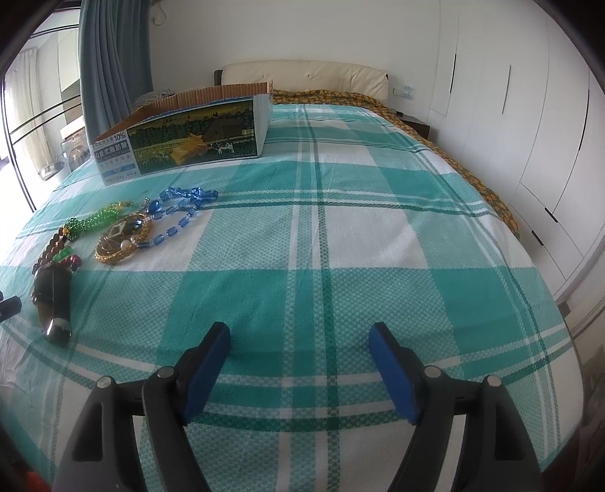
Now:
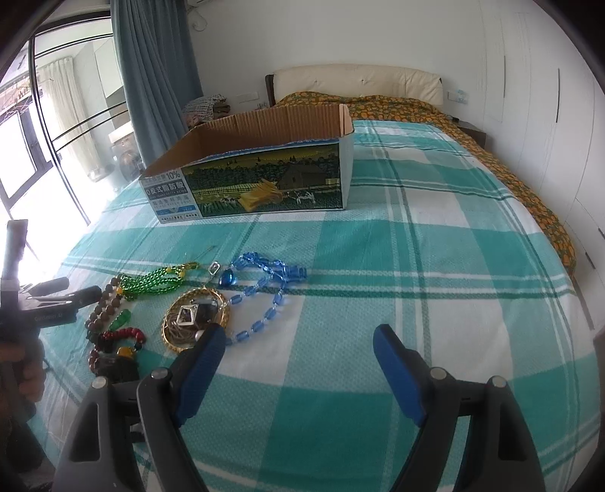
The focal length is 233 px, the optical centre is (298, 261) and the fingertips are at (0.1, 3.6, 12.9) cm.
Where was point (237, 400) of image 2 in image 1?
[147, 287]
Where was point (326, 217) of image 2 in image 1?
[242, 163]
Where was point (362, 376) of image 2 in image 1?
[257, 256]
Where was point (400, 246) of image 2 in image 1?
[304, 175]
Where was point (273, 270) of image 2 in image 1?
[190, 194]
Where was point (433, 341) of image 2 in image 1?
[329, 232]
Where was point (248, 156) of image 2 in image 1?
[180, 115]
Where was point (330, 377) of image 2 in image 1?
[228, 260]
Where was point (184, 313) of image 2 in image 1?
[115, 230]
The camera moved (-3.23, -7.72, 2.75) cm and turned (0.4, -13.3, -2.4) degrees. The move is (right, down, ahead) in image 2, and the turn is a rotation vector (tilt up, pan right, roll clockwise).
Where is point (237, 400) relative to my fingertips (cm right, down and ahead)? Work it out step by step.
Same point in image 1: (147, 287)
Lens distortion: too large to triangulate
Depth by eye ≈ 13.3 cm
Right of the camera ≈ -4.1 cm
Down from the camera ≈ 9.3 cm
Offset = (right, down, depth) - fingertips = (-4.1, 9.3, 13.3) - (0.1, 3.6, 12.9) = (-4.2, 5.7, 0.4) cm
Between the fingers? no
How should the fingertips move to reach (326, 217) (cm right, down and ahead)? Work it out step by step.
Same point in image 1: (242, 163)
Lens distortion: too large to triangulate
Depth by eye ≈ 25.6 cm
Right of the camera = (x - centre x) · depth / focal length = (326 - 298) · 25.6 / 233 = 3.1 cm
Down from the camera = (y - centre y) · depth / focal length = (217 - 261) · 25.6 / 233 = -4.8 cm
Offset = (right, down, depth) - fingertips = (3.1, -4.8, 25.6) - (0.1, 3.6, 12.9) = (3.0, -8.4, 12.7) cm
Between the fingers? no
